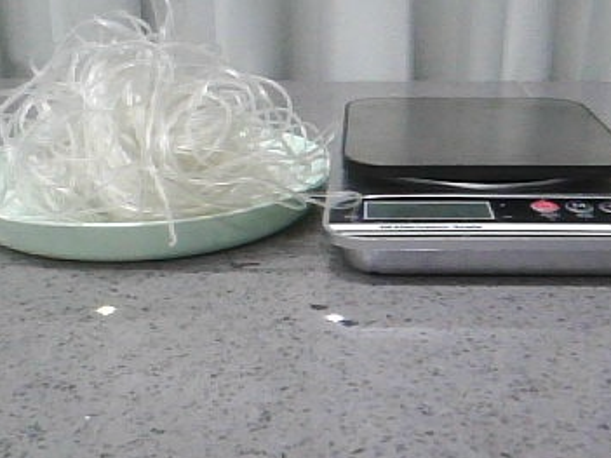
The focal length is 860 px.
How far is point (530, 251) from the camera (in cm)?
33.1
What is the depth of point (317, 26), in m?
0.817
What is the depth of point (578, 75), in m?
0.806
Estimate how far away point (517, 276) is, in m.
0.345
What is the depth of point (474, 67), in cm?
82.6
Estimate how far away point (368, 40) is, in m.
0.758
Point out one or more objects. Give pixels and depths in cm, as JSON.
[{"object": "white vermicelli noodle bundle", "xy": [206, 131], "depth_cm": 34.9}, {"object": "black silver kitchen scale", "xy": [516, 185], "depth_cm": 38.5}]
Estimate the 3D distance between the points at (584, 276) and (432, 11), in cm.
54.1
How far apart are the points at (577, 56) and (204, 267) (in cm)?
55.7
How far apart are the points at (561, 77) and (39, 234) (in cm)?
58.9
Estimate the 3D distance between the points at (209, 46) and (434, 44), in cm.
21.4
